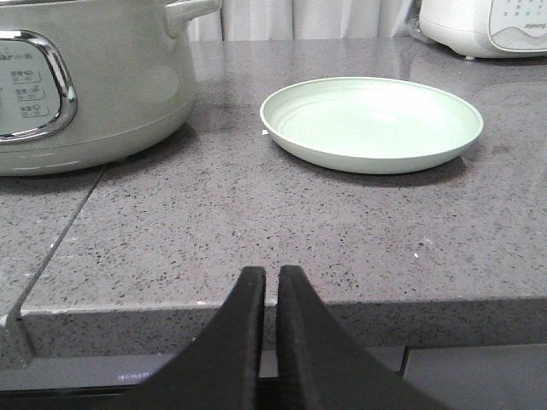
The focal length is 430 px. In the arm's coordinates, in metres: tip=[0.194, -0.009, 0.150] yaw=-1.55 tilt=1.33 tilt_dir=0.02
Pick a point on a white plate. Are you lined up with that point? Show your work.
White plate: at (352, 124)
Going straight down, the gripper lands at: (274, 298)
Offset right in the image ≈ 0.080 m
Offset up in the image ≈ 0.303 m
Image right, in the arm's axes = (cos(yaw), sin(yaw)) = (cos(-1.55), sin(-1.55)) = (0.021, -1.000)
Image up, in the arm's axes = (-sin(yaw), cos(yaw)) = (1.000, 0.021)
Move = offset right × image right + offset up × image up = 0.080 × (0.021, -1.000) + 0.303 × (1.000, 0.021) = (0.305, -0.074) m
Goal = tip + move = (0.194, -0.009) + (0.305, -0.074) = (0.499, -0.083) m
Distance to move = √(0.305² + (-0.074)²) = 0.314 m
Lined up (within 0.02 m)? 0.314 ≥ 0.02, so no
